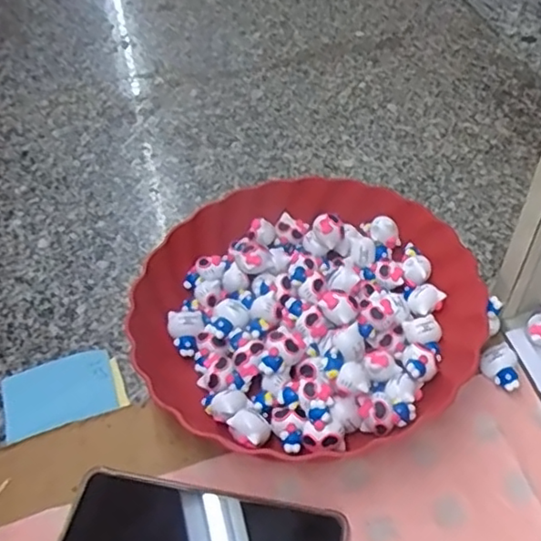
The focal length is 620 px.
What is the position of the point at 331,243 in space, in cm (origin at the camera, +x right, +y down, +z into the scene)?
(4.8, -2.1, 48.5)

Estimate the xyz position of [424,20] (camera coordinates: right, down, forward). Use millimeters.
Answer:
(190, -307, 736)

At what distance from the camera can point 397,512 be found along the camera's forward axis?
380 mm

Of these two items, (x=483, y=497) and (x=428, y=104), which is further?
(x=428, y=104)

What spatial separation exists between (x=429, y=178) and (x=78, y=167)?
0.340 m

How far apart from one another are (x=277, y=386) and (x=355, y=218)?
16.7 cm

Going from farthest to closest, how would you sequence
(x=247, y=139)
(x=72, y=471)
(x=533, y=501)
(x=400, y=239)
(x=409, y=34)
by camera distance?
(x=409, y=34), (x=247, y=139), (x=400, y=239), (x=72, y=471), (x=533, y=501)

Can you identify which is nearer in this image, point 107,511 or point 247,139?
point 107,511

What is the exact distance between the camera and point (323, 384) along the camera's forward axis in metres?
0.399

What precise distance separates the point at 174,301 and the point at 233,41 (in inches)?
15.79

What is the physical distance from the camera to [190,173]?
596 mm

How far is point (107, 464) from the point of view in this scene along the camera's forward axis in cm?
41.5

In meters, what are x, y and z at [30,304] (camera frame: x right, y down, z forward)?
(-0.190, 0.027, 0.504)

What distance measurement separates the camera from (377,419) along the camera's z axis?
0.387 metres

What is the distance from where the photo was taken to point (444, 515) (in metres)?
0.377

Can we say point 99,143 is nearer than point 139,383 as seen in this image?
No

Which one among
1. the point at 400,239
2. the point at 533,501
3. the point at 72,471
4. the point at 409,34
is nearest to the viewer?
the point at 533,501

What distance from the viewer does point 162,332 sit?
0.448m

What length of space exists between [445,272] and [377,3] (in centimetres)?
46.1

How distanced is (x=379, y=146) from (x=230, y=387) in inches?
11.92

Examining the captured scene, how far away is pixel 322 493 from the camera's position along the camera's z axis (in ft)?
1.266

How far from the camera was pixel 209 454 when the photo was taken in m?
0.412

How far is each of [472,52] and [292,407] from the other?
49.5 cm
